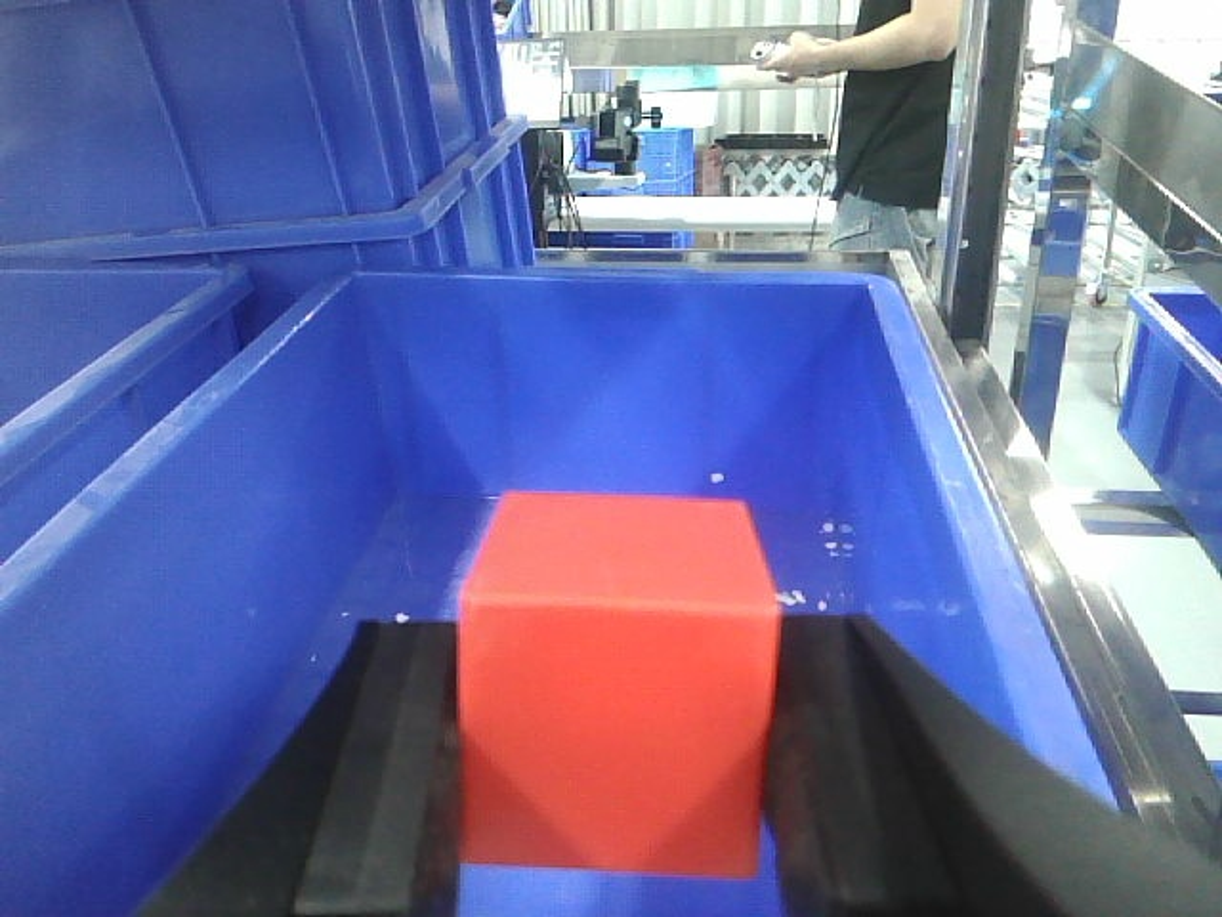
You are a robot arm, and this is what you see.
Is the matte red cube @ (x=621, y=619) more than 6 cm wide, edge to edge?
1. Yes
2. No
2. No

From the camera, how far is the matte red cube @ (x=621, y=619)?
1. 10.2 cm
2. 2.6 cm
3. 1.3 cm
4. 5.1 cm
1. 10.2 cm

